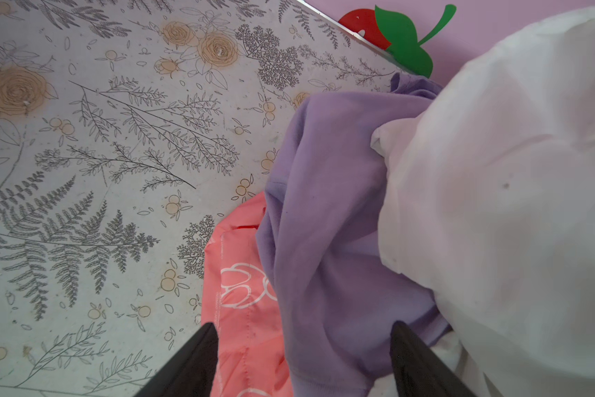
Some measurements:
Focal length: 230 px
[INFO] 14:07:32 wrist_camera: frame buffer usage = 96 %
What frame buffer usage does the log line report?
The log line reports a frame buffer usage of 96 %.
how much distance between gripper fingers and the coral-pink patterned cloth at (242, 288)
Roughly 0.100 metres.
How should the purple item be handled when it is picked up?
It should be pinched gently at a raised fold and lifted slowly, so that it does not drag the neighbouring items along.
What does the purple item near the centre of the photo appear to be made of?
It appears to be made of a soft woven or knitted fabric.
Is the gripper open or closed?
It is open.
